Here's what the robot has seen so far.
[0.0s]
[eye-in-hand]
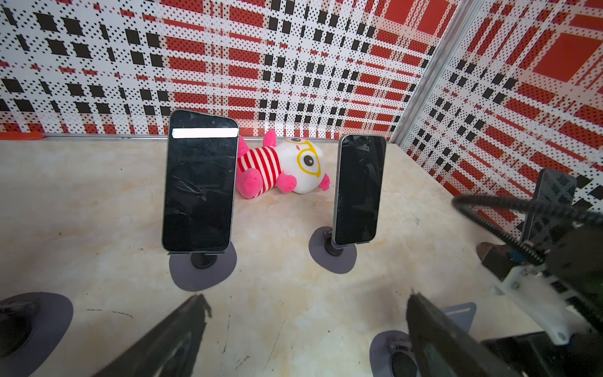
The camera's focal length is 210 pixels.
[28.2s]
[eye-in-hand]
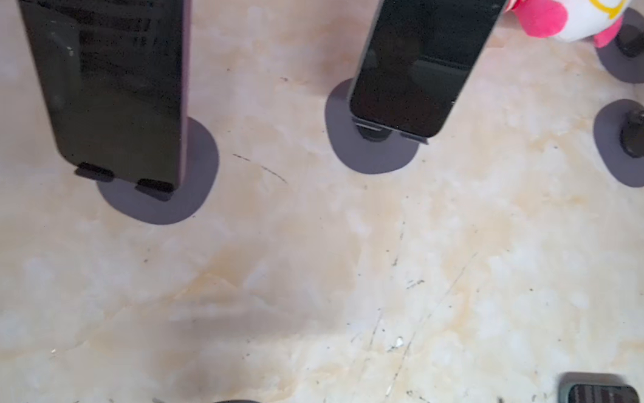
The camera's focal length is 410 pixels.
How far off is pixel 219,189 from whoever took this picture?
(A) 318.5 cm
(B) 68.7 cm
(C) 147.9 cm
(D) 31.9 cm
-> D
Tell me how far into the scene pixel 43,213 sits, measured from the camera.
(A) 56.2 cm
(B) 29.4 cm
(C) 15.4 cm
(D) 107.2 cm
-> B
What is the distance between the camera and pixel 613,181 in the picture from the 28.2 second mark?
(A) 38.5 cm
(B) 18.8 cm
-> A
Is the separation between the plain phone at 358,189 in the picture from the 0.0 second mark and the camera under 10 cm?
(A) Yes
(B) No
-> B
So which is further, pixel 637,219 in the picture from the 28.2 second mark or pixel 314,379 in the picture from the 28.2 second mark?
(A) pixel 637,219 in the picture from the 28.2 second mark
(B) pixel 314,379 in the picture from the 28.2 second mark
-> A
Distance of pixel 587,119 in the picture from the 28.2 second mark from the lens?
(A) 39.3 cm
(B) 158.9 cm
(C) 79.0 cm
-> A
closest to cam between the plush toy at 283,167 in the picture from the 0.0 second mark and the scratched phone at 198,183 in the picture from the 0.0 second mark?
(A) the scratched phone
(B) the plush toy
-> A
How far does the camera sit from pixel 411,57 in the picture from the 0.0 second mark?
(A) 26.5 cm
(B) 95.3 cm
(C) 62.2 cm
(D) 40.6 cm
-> C
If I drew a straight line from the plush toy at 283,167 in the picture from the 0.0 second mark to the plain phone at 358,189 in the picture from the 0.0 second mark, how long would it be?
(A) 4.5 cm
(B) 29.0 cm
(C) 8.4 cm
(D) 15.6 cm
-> D
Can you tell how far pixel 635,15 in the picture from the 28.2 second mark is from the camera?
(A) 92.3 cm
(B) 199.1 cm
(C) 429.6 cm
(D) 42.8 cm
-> D
